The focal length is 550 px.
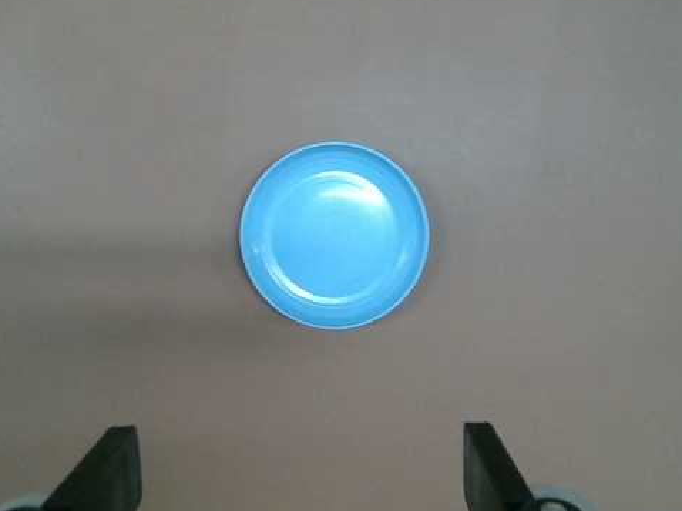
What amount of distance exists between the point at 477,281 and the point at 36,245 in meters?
0.484

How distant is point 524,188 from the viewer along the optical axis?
0.601 m

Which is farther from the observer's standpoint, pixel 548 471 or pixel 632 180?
pixel 548 471

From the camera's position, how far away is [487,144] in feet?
1.948

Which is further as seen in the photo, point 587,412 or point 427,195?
point 587,412

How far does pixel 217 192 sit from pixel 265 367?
0.201m

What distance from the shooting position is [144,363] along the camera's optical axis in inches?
24.23

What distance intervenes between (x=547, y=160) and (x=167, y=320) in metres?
0.453

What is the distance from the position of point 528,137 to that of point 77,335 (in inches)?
21.29

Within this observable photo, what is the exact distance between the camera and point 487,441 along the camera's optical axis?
13.6 cm

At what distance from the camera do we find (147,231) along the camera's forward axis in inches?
23.45

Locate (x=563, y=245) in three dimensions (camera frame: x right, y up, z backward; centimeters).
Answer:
(24.6, 1.1, -61.0)

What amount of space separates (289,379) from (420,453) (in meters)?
0.173

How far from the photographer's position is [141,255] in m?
0.599

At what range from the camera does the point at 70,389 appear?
61.7cm

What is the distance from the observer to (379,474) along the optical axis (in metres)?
0.641

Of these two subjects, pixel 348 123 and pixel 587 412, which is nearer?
pixel 348 123

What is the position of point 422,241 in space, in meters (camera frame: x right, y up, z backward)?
(0.085, 0.016, -0.583)

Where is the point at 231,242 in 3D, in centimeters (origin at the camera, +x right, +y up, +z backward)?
(-11.9, 1.4, -60.0)

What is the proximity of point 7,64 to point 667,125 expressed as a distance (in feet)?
2.340

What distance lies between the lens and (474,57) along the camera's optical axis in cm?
58.1
